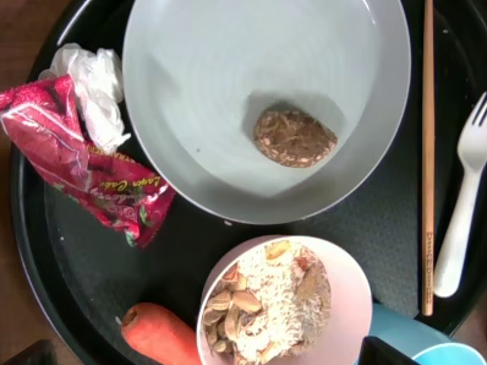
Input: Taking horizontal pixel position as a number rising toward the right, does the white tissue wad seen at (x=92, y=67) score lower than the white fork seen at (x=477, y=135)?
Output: yes
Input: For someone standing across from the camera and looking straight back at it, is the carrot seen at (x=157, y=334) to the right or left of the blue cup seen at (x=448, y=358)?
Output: right
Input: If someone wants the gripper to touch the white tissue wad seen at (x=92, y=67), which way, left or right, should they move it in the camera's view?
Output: left
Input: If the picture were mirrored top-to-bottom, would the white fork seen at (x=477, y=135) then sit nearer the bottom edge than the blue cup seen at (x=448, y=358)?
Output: yes
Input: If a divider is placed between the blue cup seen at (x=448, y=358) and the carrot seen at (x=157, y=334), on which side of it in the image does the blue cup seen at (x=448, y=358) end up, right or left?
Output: right
